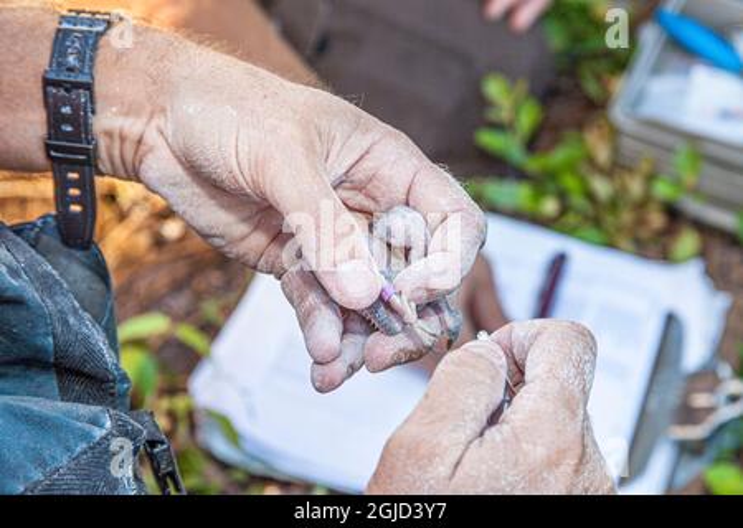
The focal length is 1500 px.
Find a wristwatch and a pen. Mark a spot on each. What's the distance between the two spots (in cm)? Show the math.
Wristwatch: at (73, 122), depth ≈ 63.3 cm
Pen: at (550, 286), depth ≈ 85.5 cm
Offset across the image ≈ 23.9 cm
Depth offset = 85.5 - 63.3 = 22.2 cm
Straight-line distance = √(offset across the image² + depth offset²) = √(23.9² + 22.2²) = 32.6 cm
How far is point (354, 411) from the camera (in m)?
0.804
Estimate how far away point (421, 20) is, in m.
0.929
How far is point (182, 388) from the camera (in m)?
0.853
